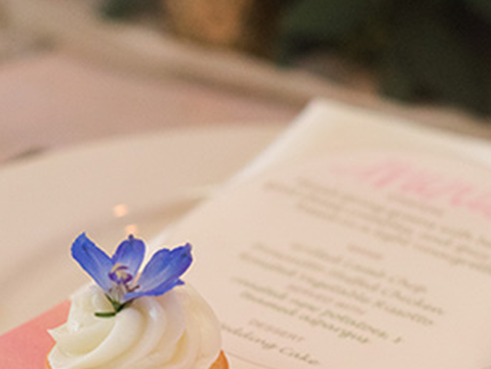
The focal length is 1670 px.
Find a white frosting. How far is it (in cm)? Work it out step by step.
Location: (138, 339)
Endpoints: (55, 342), (220, 335)
Apparent span = √((220 - 55)² + (342 - 335)²) = 165 px
Real span ≈ 4.1 cm
Depth = focal length · real span / apparent span = 1670 · 4.1 / 165 = 41.5 cm
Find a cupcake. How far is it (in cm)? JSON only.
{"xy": [138, 348], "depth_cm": 41.5}
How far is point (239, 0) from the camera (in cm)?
81.4
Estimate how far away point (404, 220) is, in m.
0.527
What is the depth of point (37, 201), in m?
0.571
